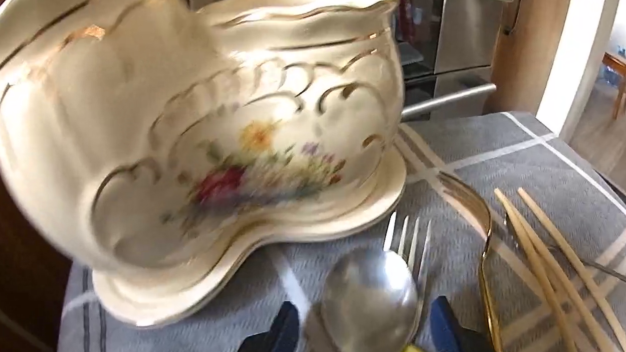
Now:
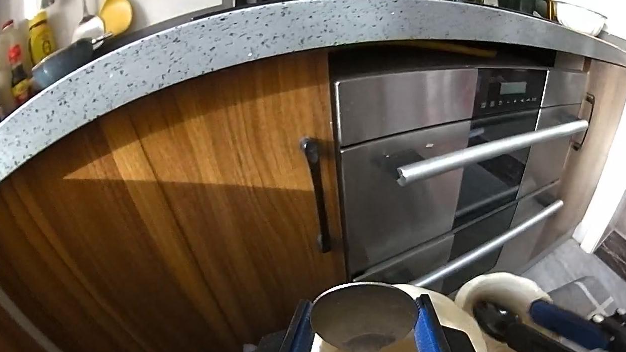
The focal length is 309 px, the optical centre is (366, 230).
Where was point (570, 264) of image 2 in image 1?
hidden
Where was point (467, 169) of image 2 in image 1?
hidden
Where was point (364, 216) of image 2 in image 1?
hidden
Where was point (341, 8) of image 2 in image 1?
out of view
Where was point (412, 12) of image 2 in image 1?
out of view
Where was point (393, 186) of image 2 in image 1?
hidden
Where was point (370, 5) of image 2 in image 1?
out of view
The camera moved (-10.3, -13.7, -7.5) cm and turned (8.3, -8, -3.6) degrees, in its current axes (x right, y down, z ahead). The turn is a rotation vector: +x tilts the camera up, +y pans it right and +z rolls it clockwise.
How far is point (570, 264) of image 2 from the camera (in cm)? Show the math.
In image 1: hidden, so can't triangulate
Depth ≈ 100.1 cm
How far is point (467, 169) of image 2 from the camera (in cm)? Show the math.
In image 1: hidden, so can't triangulate
Depth ≈ 45.2 cm
